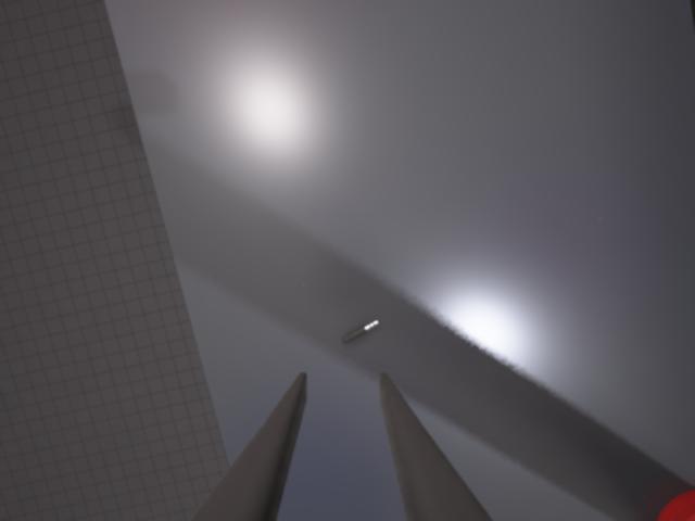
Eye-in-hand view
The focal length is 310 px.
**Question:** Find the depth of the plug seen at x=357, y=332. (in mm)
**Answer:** Somewhere near 280 millimeters.

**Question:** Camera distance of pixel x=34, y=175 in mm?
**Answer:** About 1020 millimeters.

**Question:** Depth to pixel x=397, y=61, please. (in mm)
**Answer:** 270 millimeters, roughly.

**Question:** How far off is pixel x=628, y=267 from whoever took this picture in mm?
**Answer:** I'd estimate 284 millimeters.

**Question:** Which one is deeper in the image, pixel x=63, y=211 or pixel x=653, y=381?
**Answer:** Looks like pixel x=63, y=211.

